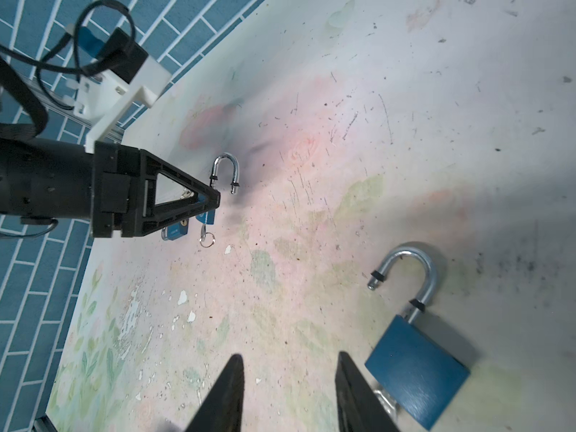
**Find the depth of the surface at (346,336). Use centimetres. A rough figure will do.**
Depth: 18 centimetres.

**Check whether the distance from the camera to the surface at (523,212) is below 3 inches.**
No

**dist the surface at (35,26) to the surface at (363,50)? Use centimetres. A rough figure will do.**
It's about 67 centimetres.

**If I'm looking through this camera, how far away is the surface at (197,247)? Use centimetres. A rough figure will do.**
Depth: 34 centimetres.

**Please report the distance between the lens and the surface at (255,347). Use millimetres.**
Its depth is about 231 millimetres.

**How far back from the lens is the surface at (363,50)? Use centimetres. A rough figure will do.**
Approximately 26 centimetres.

